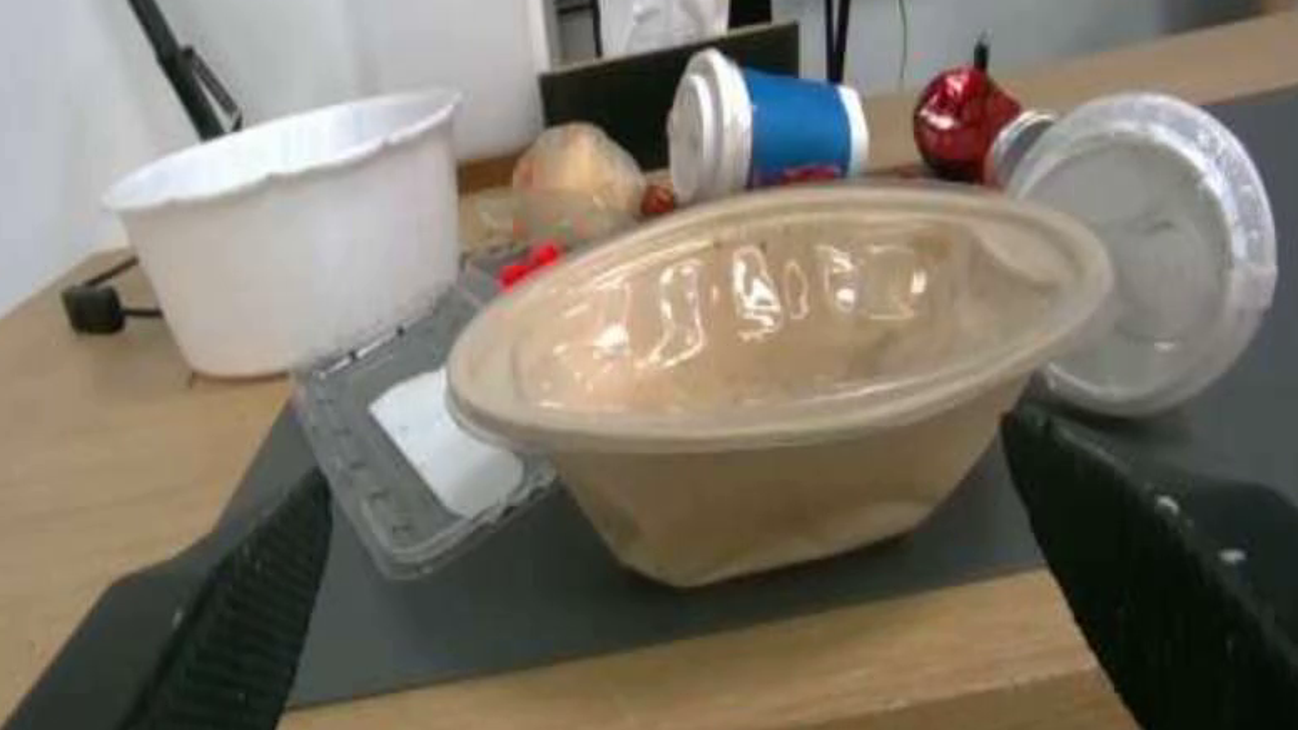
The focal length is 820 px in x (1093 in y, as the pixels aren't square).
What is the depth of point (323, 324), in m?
0.48
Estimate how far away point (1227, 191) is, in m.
0.26
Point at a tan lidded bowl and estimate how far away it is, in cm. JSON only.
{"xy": [777, 371], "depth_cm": 32.6}
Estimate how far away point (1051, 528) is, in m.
0.11
